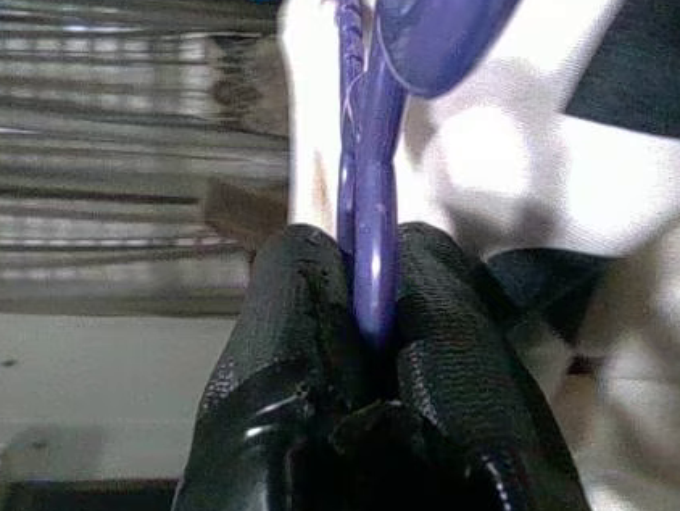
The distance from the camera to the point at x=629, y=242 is 0.09 m.
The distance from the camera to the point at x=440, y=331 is 0.07 m.
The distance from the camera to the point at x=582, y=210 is 0.09 m.
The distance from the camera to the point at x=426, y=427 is 0.06 m.
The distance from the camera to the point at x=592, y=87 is 0.08 m.
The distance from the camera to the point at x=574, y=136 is 0.09 m.
